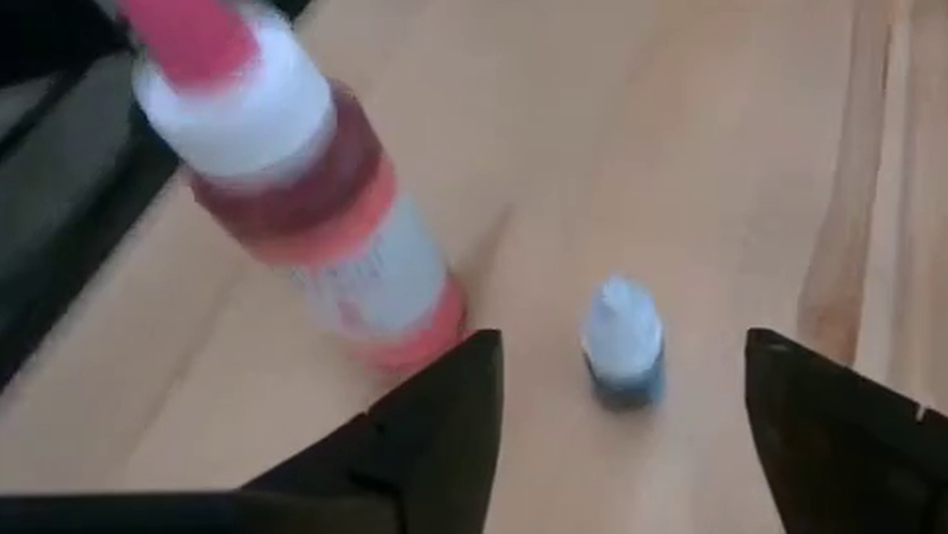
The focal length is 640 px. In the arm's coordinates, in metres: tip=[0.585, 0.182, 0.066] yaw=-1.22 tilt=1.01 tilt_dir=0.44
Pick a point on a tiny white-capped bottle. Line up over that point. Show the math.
Tiny white-capped bottle: pixel (621, 346)
Going straight down, the gripper lands at: (648, 461)
Gap right in the image ≈ -0.003 m
Gap up in the image ≈ 0.012 m
Image right, in the arm's axes = (cos(yaw), sin(yaw)) = (cos(-1.22), sin(-1.22)) = (0.344, -0.939)
Image up, in the arm's axes = (-sin(yaw), cos(yaw)) = (0.939, 0.344)
Move = gap right · image right + gap up · image up = -0.003 · (0.344, -0.939) + 0.012 · (0.939, 0.344) = (0.010, 0.007) m
Goal = tip + move = (0.585, 0.182) + (0.010, 0.007) = (0.595, 0.189) m
Distance to move = √(0.010² + 0.007²) = 0.012 m
Already lined up (within 0.02 m)? 0.012 < 0.02, so yes
